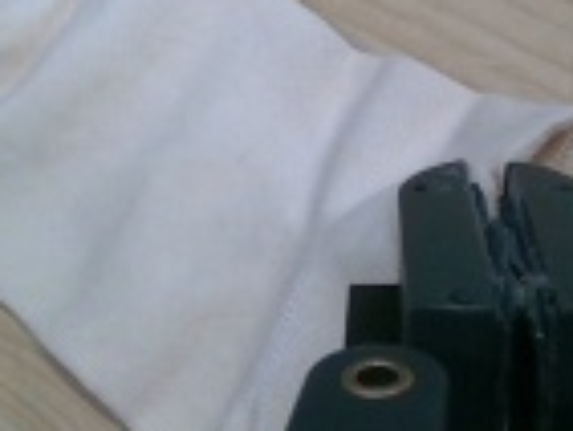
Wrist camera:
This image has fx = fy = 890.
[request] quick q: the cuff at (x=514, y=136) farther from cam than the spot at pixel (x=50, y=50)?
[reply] no
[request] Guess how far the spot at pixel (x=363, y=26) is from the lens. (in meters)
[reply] 0.187 meters
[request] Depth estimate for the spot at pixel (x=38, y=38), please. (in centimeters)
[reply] 19.7 centimeters
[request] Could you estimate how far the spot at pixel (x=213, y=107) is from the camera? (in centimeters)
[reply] 17.5 centimeters
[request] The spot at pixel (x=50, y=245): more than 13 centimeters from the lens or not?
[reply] yes
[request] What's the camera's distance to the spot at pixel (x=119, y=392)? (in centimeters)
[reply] 14.9 centimeters
